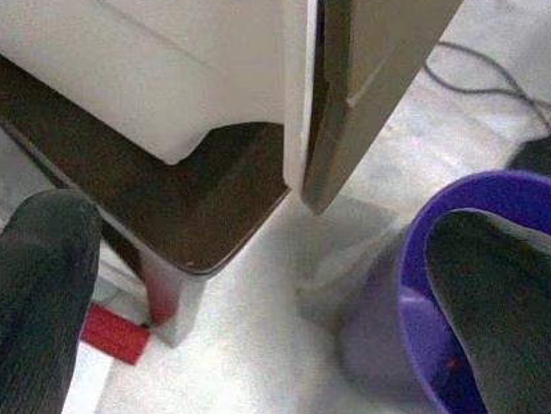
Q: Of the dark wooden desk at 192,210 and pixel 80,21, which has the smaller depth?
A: Pixel 80,21
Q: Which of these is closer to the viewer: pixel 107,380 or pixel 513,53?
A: Pixel 107,380
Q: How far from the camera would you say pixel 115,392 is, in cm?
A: Approx. 68.8 cm
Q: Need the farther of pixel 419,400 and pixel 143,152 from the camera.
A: Pixel 419,400
